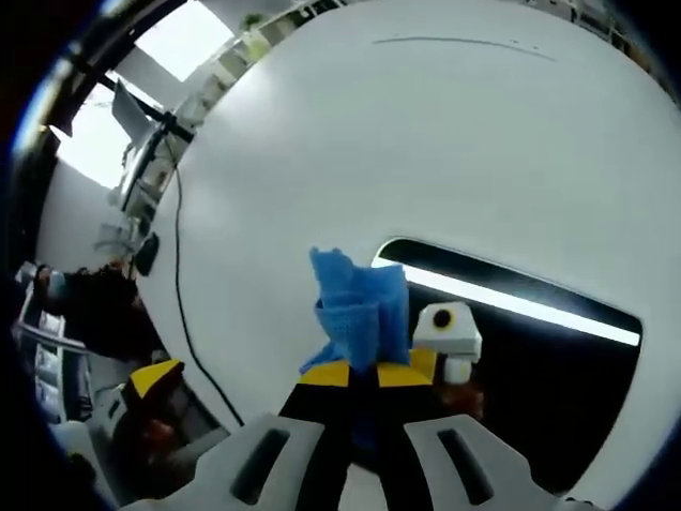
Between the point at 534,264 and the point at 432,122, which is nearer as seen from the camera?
the point at 534,264

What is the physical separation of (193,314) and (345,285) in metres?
0.230

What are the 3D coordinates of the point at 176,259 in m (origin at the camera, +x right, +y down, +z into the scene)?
(-0.252, 0.005, 0.279)

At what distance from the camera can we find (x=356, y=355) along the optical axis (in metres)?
0.096

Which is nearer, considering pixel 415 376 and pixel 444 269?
pixel 415 376

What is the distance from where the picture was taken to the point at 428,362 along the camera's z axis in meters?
0.100

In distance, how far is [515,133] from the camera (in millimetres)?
126

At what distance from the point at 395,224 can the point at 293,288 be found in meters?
0.090

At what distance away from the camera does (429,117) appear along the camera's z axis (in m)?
0.164

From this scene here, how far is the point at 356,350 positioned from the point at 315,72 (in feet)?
1.271

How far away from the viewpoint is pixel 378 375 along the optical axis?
0.290 ft

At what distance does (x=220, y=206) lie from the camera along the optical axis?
0.842 feet

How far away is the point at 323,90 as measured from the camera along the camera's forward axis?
0.243 meters

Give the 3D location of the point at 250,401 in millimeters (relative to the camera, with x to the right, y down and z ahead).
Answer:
(-84, 131, 163)

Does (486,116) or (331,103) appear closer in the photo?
(486,116)

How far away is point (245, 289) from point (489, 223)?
0.205 m

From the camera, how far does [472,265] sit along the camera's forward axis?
0.387ft

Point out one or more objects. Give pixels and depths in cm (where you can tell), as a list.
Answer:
- blue cleaning cloth (362,303): 10.1 cm
- ceiling light (512,303): 10.1 cm
- dark rectangular mirror (555,362)
